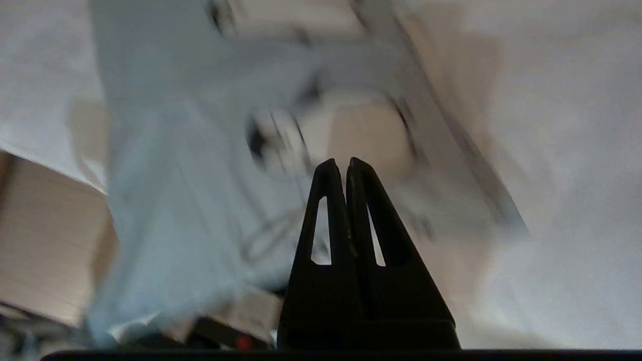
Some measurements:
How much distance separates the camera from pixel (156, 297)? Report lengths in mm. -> 257 millimeters
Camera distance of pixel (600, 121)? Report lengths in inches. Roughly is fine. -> 12 inches
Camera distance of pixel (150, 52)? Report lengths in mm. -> 263 millimeters
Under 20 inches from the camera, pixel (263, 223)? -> yes
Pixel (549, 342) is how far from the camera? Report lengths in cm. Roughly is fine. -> 33 centimeters
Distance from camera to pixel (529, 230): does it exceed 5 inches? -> yes
